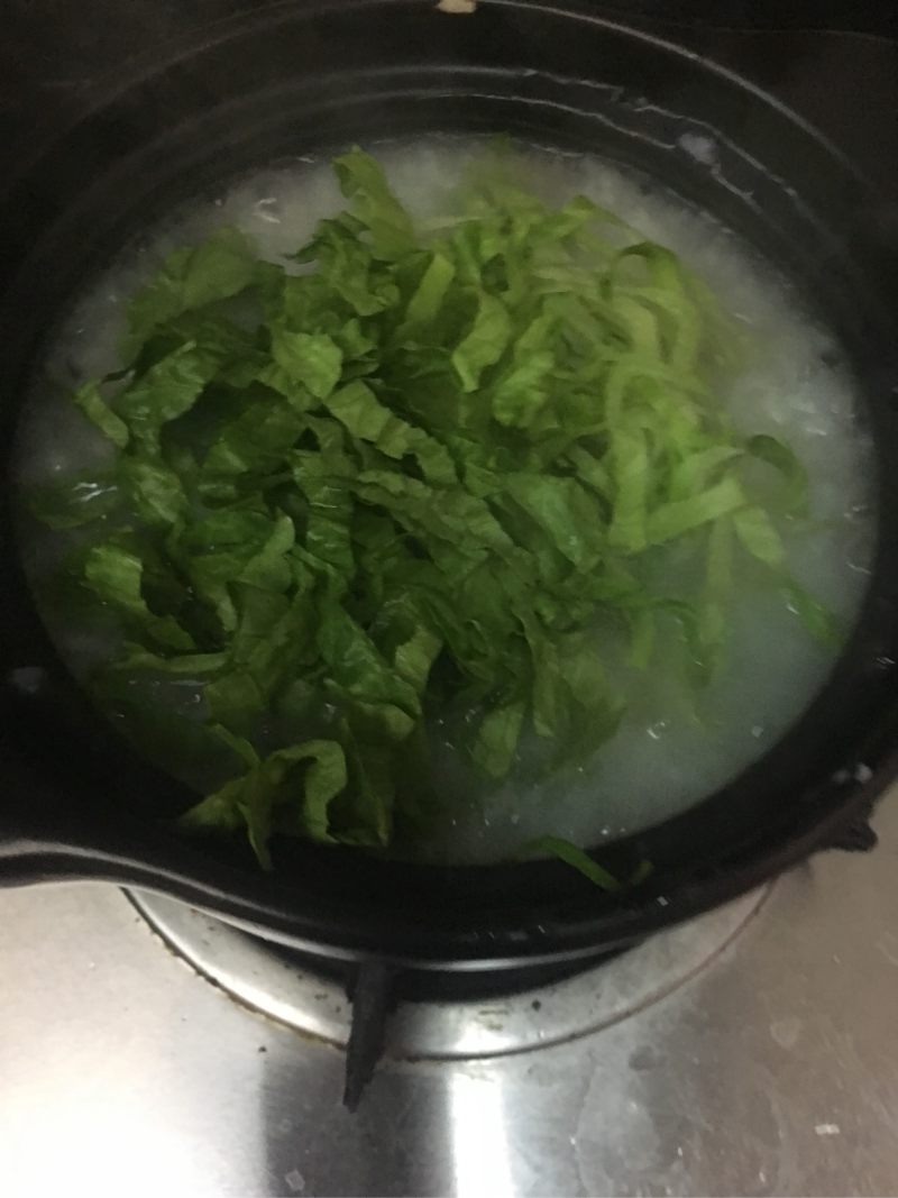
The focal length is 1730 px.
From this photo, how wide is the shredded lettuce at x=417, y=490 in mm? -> 145 millimeters
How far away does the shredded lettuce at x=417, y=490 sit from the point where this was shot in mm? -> 369 millimeters
